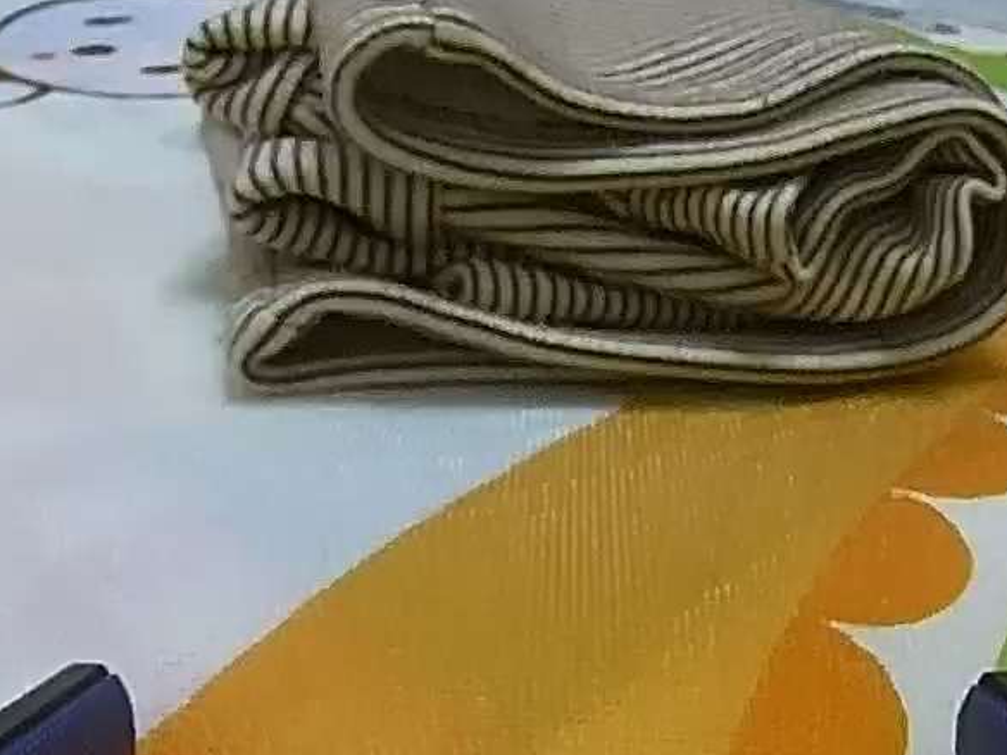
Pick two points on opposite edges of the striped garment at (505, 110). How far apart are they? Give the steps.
Actual span ≈ 15.0 cm
Opposite edges: (206, 114), (999, 106)
Apparent span = √((999 - 206)² + (114 - 106)²) = 793 px
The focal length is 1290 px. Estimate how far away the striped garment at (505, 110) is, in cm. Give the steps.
Distance = focal length · actual span / apparent span = 1290 · 15.0 / 793 = 24.4 cm
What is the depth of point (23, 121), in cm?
35.3
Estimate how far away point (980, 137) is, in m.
0.229
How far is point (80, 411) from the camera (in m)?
0.206
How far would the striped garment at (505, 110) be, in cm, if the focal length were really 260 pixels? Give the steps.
Distance = focal length · actual span / apparent span = 260 · 15.0 / 793 = 4.9 cm
